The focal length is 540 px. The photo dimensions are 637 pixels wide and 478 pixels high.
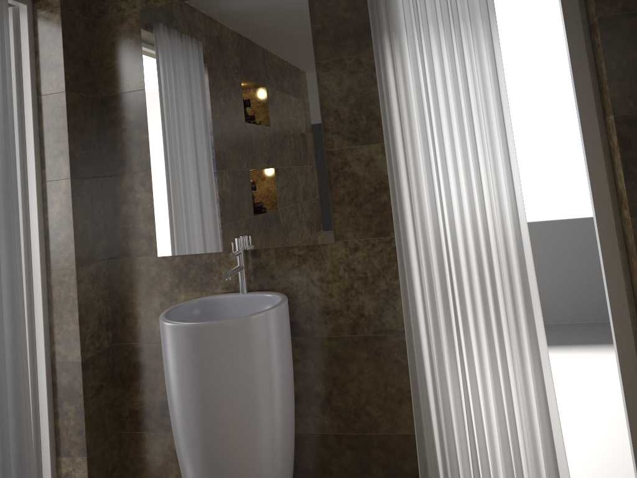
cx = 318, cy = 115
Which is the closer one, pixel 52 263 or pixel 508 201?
pixel 508 201

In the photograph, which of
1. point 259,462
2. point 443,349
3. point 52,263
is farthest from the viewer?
point 52,263

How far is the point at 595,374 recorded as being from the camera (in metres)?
3.22

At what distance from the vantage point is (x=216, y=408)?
1709mm

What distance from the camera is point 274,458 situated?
1768 mm

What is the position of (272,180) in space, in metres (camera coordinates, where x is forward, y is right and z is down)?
(2.17, -0.19, 0.26)

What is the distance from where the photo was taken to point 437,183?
6.59 ft

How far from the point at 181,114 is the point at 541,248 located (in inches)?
129

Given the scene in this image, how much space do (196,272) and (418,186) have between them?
0.99 metres

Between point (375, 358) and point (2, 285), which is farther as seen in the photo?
point (375, 358)

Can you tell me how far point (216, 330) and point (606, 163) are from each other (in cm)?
151

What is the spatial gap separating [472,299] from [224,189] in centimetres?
104

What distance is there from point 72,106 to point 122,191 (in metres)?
0.42

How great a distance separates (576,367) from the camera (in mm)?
3344

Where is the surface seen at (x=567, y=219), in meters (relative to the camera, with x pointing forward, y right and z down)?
(4.26, 1.97, 0.82)

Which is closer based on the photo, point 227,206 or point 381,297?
point 381,297

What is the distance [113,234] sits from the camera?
234 cm

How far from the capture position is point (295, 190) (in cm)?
214

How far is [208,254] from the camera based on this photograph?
2.22 m

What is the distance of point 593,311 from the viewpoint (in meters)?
4.16

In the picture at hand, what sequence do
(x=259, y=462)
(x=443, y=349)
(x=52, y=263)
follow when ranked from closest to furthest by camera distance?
(x=259, y=462)
(x=443, y=349)
(x=52, y=263)

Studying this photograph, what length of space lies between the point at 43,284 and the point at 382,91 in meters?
1.55

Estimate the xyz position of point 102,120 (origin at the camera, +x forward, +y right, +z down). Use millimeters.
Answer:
(2393, -959, 23)
